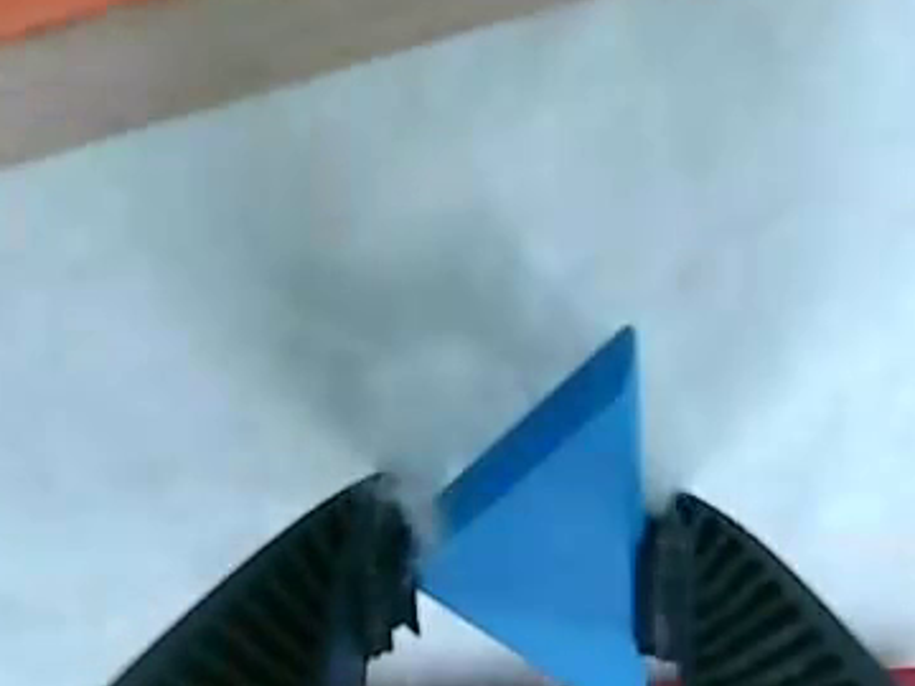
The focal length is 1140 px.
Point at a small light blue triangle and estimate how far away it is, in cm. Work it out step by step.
Position in the image: (552, 524)
Edge pixels: (417, 534), (645, 529)
Size in the image = sqrt((645 - 417)^2 + (534 - 529)^2) = 228 px
Real size ≈ 2.5 cm
Distance from the camera = focal length * real size / size in the image = 1140 * 2.5 / 228 = 12.5 cm
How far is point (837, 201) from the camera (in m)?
0.116
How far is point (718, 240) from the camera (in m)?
0.117
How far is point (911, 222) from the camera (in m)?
0.118
